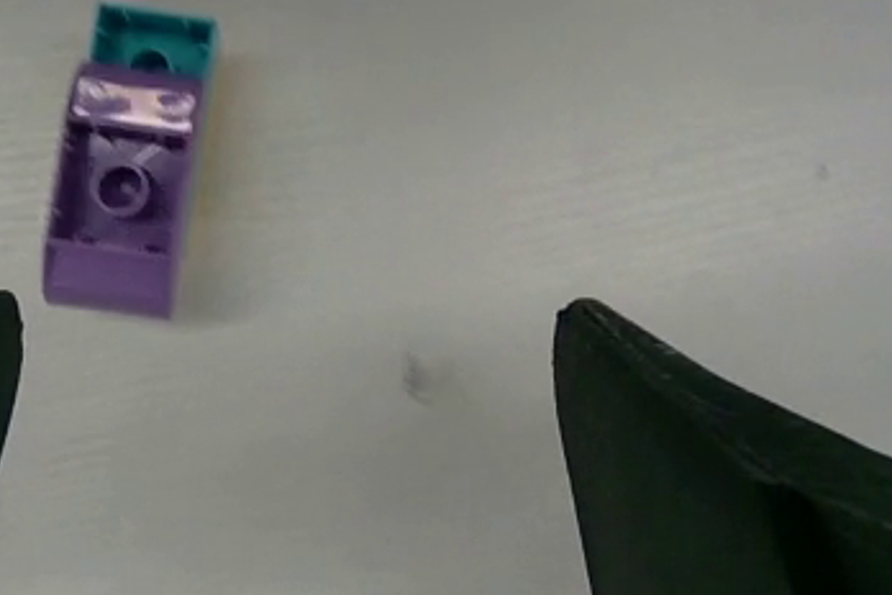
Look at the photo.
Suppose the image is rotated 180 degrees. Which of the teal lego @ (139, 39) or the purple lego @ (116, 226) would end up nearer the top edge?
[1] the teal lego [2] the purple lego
2
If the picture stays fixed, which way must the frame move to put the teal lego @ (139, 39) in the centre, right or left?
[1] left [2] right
1
